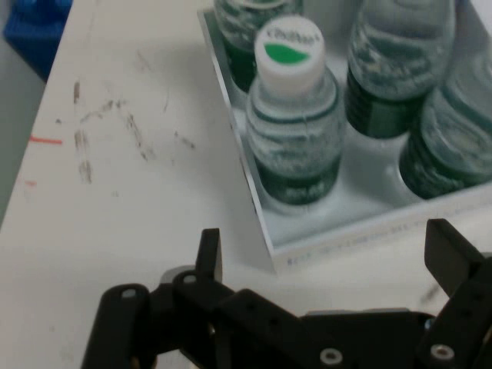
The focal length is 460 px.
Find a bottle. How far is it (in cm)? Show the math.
Location: (294, 111)
Endpoints: (247, 113), (343, 113)
Size in the image = 343 - 247 = 96 px
Actual size ≈ 5.3 cm
Distance from the camera = focal length × actual size / size in the image = 460 × 5.3 / 96 = 25.4 cm
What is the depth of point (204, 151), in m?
0.402
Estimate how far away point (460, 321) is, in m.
0.104
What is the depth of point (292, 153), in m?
0.261
